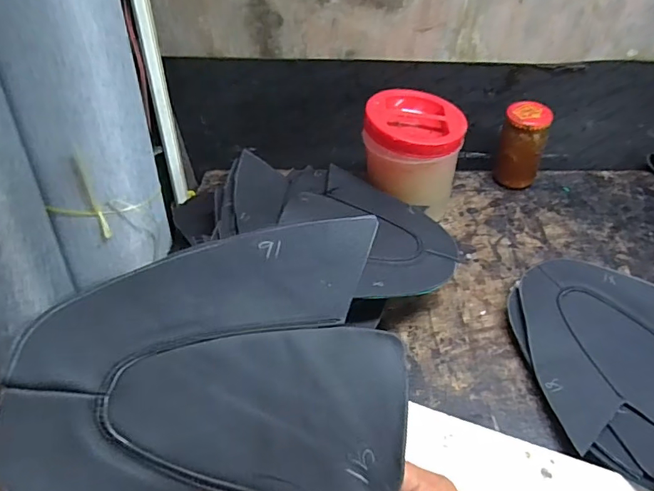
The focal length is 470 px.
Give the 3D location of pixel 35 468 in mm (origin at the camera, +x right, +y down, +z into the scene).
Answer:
(-131, 101, 231)

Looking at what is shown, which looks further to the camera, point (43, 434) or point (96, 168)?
point (96, 168)

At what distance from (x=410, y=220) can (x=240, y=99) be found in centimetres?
35.3

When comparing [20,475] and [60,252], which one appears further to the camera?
[60,252]

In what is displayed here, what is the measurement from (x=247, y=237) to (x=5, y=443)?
14.6cm

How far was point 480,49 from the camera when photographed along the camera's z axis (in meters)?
0.626

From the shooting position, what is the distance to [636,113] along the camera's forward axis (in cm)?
66.2

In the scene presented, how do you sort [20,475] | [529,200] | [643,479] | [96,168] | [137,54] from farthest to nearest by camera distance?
[529,200] > [137,54] > [96,168] > [643,479] > [20,475]

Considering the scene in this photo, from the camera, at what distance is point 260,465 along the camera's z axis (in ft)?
0.799

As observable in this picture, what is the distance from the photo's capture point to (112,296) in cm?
26.0

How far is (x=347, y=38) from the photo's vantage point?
2.102ft

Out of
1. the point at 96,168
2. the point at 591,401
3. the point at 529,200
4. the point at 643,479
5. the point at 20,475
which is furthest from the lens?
the point at 529,200

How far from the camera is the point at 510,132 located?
0.610 m

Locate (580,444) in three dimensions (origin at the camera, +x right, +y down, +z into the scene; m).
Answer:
(0.212, 0.166, 0.374)

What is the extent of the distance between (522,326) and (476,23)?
1.336 ft

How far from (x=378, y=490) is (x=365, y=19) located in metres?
0.578

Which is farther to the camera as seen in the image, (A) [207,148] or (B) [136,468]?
(A) [207,148]

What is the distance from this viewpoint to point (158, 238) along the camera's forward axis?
1.915ft

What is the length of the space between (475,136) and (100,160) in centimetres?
51.5

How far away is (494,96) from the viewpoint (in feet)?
2.154

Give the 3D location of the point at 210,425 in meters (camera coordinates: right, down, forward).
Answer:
(-0.059, 0.093, 0.252)

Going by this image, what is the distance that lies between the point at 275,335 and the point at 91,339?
9.2 centimetres

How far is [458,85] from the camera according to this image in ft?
2.127
